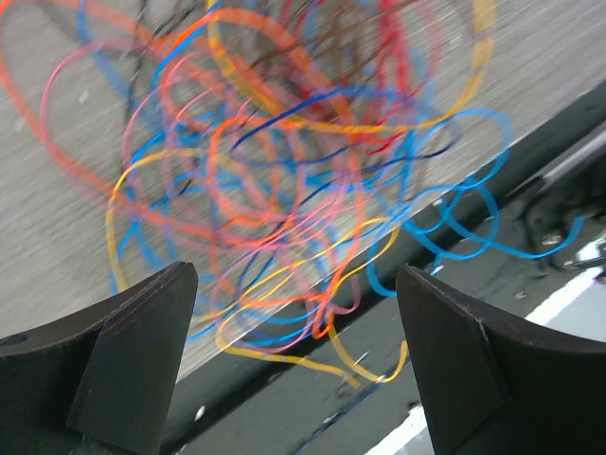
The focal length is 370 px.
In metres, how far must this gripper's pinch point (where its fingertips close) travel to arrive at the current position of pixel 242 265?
0.10

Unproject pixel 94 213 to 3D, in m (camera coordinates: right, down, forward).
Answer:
(-0.120, -0.009, 0.211)

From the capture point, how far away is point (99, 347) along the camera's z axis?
7.9 centimetres

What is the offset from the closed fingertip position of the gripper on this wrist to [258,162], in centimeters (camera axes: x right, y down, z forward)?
(-2.5, -6.1, 8.8)

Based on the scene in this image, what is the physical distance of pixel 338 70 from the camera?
246 millimetres

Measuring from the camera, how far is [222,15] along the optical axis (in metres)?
0.22

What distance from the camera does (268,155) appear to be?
23.9 cm

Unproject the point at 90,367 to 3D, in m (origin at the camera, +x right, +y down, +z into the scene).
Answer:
(-0.044, 0.028, 0.076)

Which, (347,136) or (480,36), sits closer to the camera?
(347,136)

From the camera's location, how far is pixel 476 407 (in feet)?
0.28

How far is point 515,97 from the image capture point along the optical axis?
0.990 feet

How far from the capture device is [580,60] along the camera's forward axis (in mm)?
321

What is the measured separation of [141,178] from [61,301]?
0.08 m

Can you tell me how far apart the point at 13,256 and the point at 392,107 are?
0.25m

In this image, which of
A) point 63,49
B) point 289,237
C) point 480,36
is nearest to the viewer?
point 63,49

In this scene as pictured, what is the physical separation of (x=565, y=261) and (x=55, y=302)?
0.41 meters

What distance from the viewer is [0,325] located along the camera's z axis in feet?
0.67

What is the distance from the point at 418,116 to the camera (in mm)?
273

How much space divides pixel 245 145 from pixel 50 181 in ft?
0.36

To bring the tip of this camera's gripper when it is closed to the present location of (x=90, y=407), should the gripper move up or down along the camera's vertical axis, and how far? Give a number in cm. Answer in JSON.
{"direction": "down", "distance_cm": 1.8}

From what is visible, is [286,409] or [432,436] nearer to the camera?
[432,436]

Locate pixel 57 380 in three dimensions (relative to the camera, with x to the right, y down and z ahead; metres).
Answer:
(-0.044, 0.027, 0.066)

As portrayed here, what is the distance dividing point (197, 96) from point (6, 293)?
6.02 inches

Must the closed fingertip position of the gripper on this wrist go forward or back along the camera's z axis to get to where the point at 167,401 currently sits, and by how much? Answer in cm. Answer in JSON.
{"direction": "back", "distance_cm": 3.0}

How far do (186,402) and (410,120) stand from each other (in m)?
0.26

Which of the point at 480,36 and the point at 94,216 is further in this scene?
the point at 480,36

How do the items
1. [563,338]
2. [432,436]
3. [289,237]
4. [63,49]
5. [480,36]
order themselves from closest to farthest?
1. [563,338]
2. [432,436]
3. [63,49]
4. [289,237]
5. [480,36]
